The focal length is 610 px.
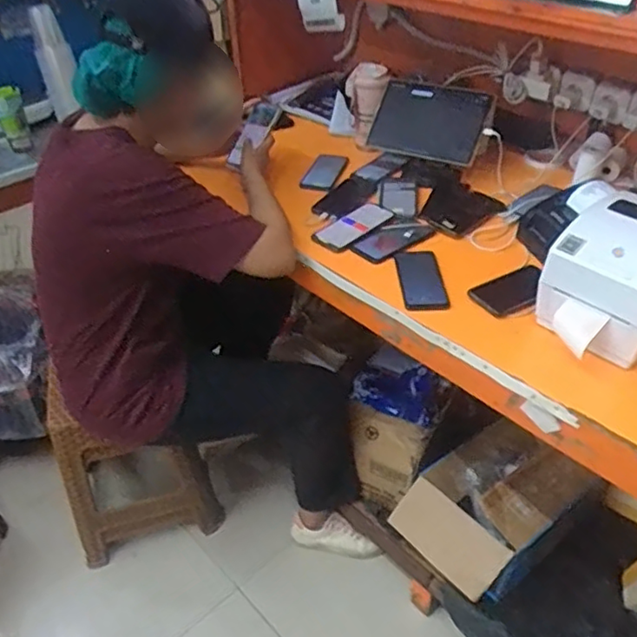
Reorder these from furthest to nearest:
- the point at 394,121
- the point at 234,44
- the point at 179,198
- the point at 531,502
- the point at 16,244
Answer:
1. the point at 16,244
2. the point at 234,44
3. the point at 394,121
4. the point at 531,502
5. the point at 179,198

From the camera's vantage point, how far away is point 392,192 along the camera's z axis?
1.301 metres

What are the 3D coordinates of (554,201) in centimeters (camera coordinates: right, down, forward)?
(43.1, -21.3, 110.8)

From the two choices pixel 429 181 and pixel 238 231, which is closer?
pixel 238 231

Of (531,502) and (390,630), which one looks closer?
(531,502)

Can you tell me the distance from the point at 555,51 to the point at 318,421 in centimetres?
103.1

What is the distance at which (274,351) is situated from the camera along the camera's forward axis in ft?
5.437

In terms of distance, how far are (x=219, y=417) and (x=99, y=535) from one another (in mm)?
410

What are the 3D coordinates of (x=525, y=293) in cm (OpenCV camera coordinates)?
(34.4, -4.1, 101.1)

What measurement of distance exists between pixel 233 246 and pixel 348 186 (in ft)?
1.226

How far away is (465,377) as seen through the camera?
0.937 m

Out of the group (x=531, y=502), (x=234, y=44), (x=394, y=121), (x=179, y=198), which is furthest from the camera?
(x=234, y=44)

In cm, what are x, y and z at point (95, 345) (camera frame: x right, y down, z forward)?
(-41.7, 5.1, 113.6)

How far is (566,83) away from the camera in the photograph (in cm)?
135.6

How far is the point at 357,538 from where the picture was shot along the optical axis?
1505 millimetres

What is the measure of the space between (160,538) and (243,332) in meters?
0.589

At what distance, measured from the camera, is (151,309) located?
1.111 m

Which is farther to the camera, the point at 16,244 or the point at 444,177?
the point at 16,244

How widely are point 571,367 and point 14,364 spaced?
4.410 feet

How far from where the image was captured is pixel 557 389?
920 mm

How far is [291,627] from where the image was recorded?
1.429m

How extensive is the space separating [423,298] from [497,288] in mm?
129

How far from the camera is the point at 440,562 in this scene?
122.9 cm
